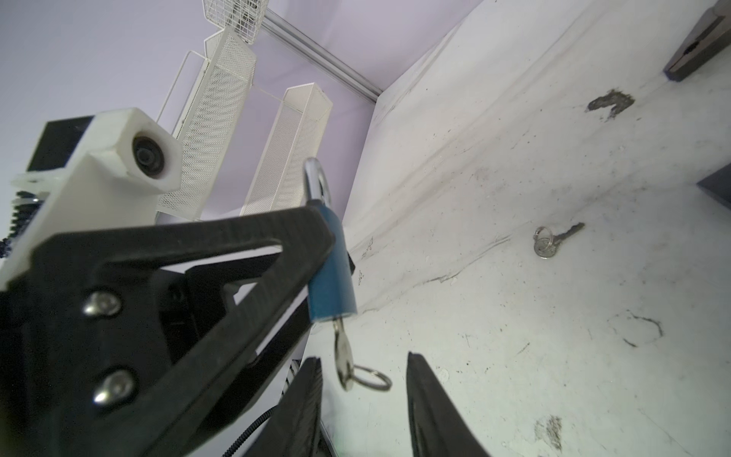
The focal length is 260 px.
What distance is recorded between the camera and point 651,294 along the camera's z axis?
0.161 m

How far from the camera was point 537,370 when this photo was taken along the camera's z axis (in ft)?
0.655

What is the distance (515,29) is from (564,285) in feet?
1.053

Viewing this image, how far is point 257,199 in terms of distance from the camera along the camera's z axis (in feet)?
1.933

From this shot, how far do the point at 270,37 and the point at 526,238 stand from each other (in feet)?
2.352

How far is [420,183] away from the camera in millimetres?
416

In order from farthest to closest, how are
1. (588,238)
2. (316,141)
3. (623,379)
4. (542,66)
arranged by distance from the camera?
(316,141) > (542,66) > (588,238) > (623,379)

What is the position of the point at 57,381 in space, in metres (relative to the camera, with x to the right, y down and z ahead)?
(-0.069, 0.034, 0.058)

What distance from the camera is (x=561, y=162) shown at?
234 millimetres

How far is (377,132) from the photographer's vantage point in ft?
2.113

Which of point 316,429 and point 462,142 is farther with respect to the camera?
point 462,142

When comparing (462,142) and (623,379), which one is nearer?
(623,379)

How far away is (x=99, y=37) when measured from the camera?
49.6 centimetres

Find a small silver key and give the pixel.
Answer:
[343, 357]

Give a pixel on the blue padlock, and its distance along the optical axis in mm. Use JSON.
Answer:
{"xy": [332, 284], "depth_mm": 81}

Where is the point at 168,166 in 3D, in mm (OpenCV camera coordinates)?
(-101, -27, 135)

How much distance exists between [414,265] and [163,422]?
0.331 meters

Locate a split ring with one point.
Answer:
(372, 377)

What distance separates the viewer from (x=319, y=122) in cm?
54.7

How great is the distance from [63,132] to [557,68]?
1.274 feet
